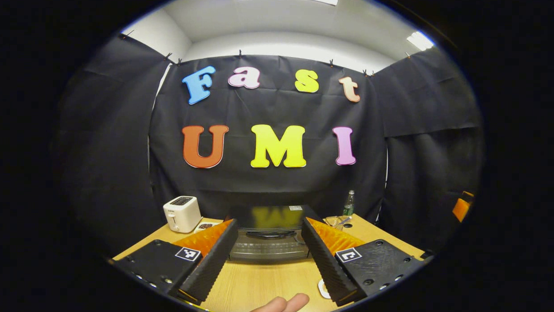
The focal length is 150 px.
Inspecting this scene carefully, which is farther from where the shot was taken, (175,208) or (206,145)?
(206,145)

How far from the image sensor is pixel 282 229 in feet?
1.119

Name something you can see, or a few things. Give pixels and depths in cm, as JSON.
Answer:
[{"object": "closed electric oven", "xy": [268, 234], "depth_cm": 32.5}]

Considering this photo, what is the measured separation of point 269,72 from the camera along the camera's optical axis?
853mm

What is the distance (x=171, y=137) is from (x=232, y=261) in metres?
0.840

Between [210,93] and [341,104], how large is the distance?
0.912m

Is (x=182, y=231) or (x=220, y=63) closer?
(x=182, y=231)

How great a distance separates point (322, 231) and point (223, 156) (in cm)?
76.4

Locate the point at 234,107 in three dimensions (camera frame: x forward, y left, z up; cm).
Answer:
(80.8, 26.1, 34.3)

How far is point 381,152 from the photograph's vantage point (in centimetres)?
86.1

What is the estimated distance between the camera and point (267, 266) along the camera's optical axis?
33.1 cm

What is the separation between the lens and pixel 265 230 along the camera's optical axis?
335 millimetres

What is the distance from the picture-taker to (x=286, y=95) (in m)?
0.856

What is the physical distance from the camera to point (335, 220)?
0.669 meters

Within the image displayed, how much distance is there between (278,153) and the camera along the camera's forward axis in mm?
830

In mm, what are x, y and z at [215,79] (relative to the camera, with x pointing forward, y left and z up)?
(797, 424, 610)

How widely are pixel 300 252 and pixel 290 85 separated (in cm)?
102.9

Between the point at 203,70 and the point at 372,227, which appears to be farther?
the point at 203,70
